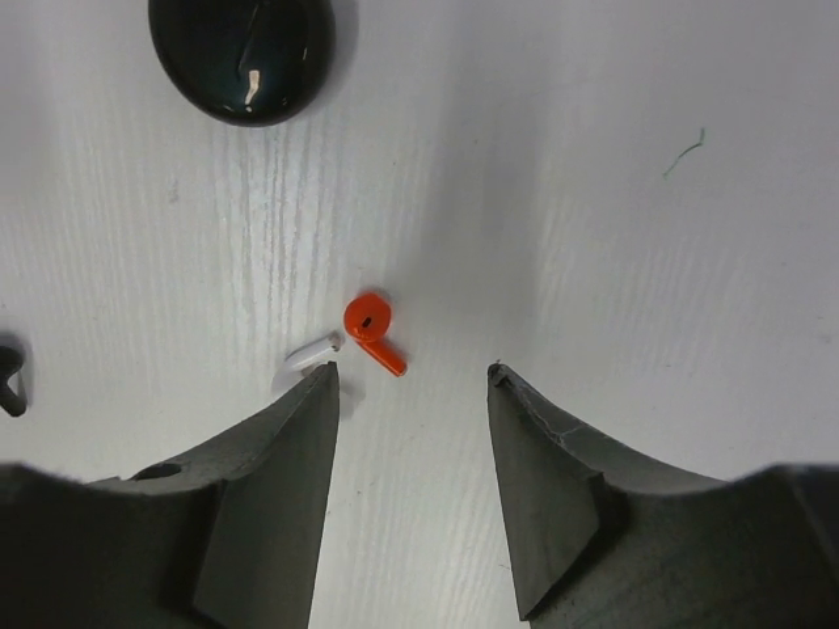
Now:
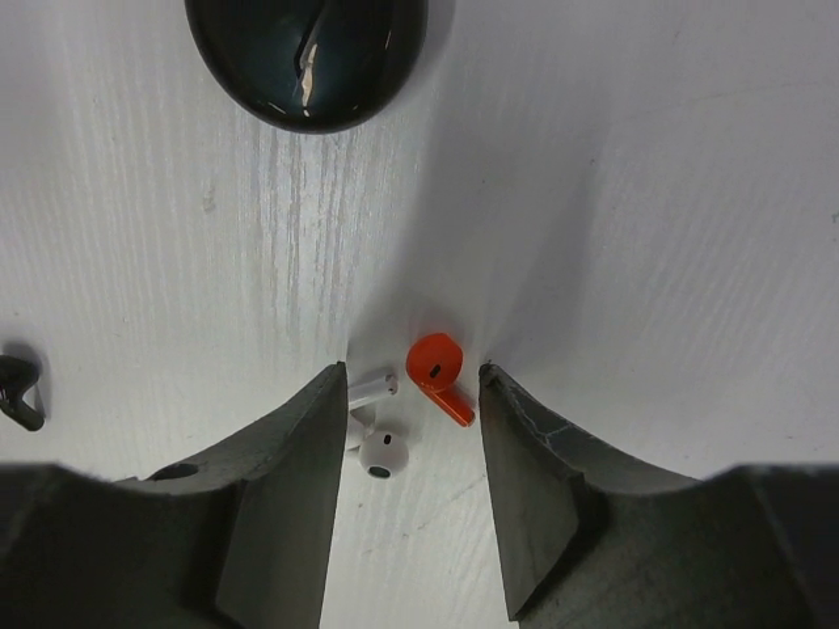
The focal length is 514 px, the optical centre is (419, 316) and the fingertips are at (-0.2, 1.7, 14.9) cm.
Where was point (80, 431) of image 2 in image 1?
[60, 413]
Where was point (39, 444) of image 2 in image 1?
[22, 430]
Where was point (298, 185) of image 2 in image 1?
[246, 175]
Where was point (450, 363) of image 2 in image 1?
[380, 316]
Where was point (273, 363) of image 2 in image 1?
[232, 334]
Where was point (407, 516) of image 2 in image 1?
[359, 473]
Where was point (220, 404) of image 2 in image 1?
[188, 376]
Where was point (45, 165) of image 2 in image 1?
[33, 170]
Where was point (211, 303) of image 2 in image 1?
[177, 283]
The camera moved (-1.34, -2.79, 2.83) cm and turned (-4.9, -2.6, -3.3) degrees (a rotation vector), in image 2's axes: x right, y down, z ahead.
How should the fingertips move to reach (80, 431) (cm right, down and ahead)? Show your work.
Match in image 1: (60, 413)
Lens distortion: small
Corrected for the turn = (60, 413) rotated by (4.9, 2.6, 3.3) degrees = (94, 347)
Parallax in y = 347 − 431 = -84 px
Pixels from centre = 347 − 316 = 31 px
Depth = (focal length × move down − pixels from centre × move ahead) / parallax = (514 × (-2.79) − 31 × 2.83) / (-84) = (-1434.06 − 87.73) / (-84) = -1521.79 / (-84) = 18.1 cm
Right of the camera ≈ -12.1 cm
Down from the camera ≈ 4.1 cm
From the fingertips = (right, down, depth) − fingertips = (-12.1, 4.1, 18.1) − (-0.2, 1.7, 14.9) = (-11.9, 2.4, 3.2) cm
If I closed now, would that point be between the fingertips? no
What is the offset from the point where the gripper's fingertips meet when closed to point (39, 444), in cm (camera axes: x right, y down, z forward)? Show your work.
Match in image 1: (22, 430)
Lens distortion: small
Corrected for the turn = (22, 430) rotated by (4.9, 2.6, 3.3) degrees = (58, 360)
Parallax in y = 360 − 444 = -84 px
Pixels from centre = 360 − 316 = 44 px
Depth = (focal length × move down − pixels from centre × move ahead) / parallax = (514 × (-2.79) − 44 × 2.83) / (-84) = (-1434.06 − 124.52) / (-84) = -1558.58 / (-84) = 18.6 cm
Right of the camera ≈ -13.9 cm
Down from the camera ≈ 4.7 cm
From the fingertips = (right, down, depth) − fingertips = (-13.9, 4.7, 18.6) − (-0.2, 1.7, 14.9) = (-13.7, 3.0, 3.7) cm
If I closed now, would that point be between the fingertips? no
